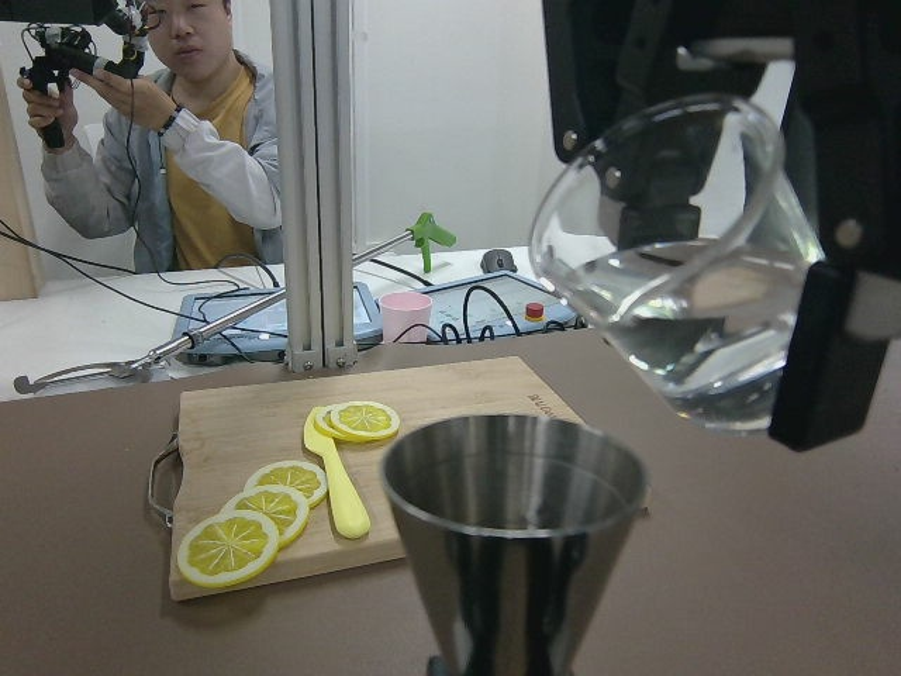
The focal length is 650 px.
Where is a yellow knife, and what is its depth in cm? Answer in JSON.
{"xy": [348, 513], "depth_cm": 42.4}
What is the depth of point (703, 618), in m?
0.39
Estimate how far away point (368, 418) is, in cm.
53.5
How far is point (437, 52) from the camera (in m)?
2.52
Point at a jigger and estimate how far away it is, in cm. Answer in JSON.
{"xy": [514, 507], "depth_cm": 21.0}
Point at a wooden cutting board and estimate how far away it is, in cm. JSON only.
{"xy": [235, 430], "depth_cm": 52.7}
